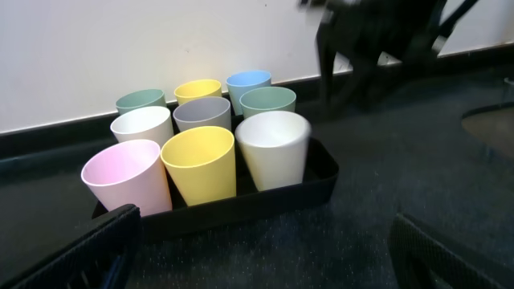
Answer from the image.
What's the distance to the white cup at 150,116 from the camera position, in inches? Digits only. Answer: 15.2
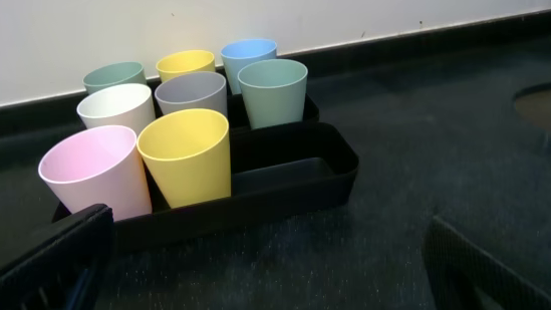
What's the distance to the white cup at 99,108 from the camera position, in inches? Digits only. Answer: 14.9
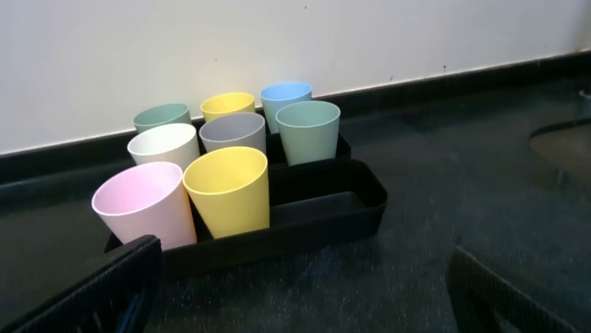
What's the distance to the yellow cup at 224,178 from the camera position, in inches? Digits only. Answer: 12.7
